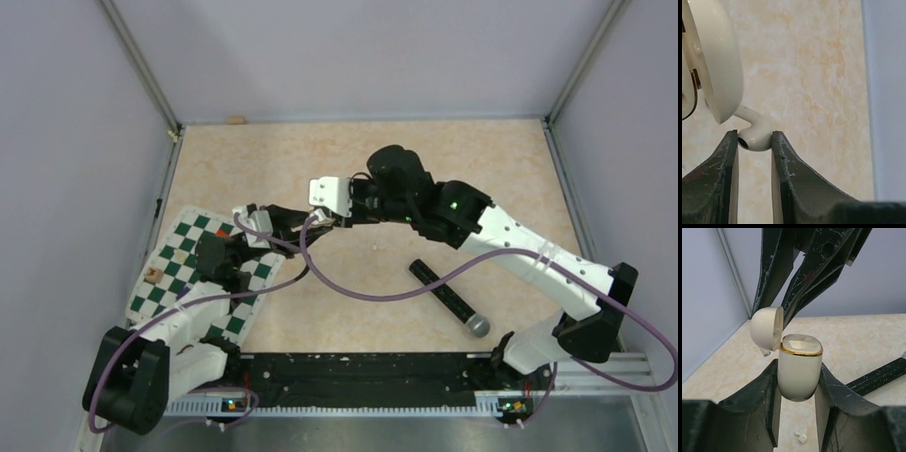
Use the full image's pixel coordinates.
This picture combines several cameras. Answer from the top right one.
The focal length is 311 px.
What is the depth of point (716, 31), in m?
0.10
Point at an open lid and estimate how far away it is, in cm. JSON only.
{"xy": [712, 56], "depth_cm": 10.2}
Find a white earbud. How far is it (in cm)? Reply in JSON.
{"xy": [756, 132], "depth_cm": 14.1}
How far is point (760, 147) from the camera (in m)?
0.14
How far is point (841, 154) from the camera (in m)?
0.62
